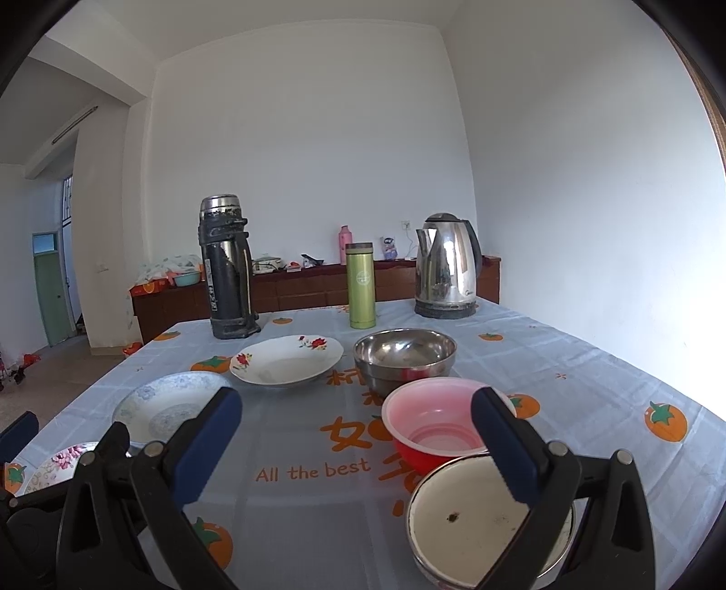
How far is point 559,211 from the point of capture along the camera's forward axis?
1.434 m

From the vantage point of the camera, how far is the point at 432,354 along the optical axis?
1.134ft

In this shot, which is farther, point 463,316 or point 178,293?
point 178,293

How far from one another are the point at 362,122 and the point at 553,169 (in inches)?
72.72

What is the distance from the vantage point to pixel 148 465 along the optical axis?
0.173 feet

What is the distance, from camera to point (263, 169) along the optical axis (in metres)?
2.371

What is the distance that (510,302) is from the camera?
7.270ft

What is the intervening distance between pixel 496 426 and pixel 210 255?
0.618 metres

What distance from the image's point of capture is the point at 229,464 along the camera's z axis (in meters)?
0.221

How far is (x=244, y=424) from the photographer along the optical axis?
0.946 ft

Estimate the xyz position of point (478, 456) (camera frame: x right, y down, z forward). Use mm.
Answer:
(84, 99, 157)

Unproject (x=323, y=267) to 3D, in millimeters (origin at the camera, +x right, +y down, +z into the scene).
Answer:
(-277, -375, 2407)

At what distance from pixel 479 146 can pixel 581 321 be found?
6.336ft

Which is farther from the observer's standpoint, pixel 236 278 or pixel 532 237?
pixel 532 237

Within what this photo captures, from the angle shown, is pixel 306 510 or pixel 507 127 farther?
pixel 507 127

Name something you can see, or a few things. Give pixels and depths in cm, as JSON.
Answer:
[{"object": "steel bowl", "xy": [403, 356], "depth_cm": 36.1}, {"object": "green flask", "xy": [360, 285], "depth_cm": 58.7}, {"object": "white enamel bowl", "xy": [485, 517], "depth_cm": 13.9}, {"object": "red bowl", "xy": [435, 428], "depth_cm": 25.4}, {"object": "table", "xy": [589, 376], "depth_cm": 28.9}, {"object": "steel kettle", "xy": [446, 267], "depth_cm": 62.2}]

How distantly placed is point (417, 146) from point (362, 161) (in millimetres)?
603

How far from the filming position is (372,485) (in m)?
0.198
